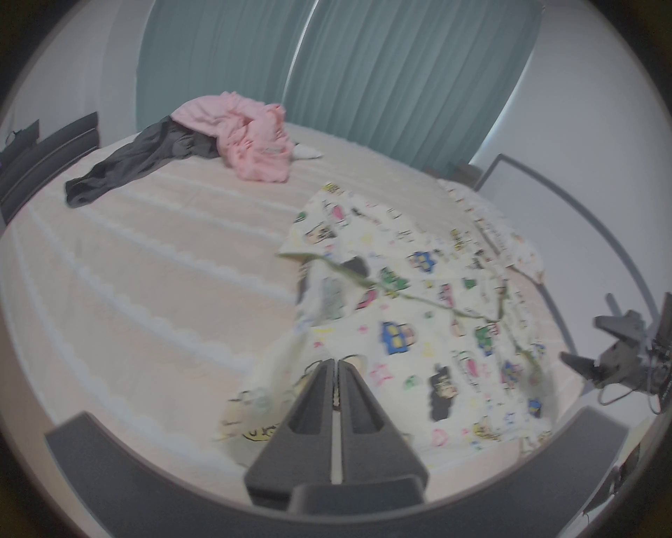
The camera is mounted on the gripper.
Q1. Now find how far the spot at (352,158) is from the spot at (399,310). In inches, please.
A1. Just about 26.7 inches.

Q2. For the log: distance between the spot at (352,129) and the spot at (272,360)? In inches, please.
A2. Somewhere around 61.5 inches.

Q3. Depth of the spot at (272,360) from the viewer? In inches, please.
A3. The depth is 4.6 inches.

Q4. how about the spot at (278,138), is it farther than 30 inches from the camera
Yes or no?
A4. no

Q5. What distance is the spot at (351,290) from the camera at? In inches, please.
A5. 8.1 inches or so.

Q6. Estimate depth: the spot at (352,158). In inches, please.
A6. It's about 26.4 inches away.

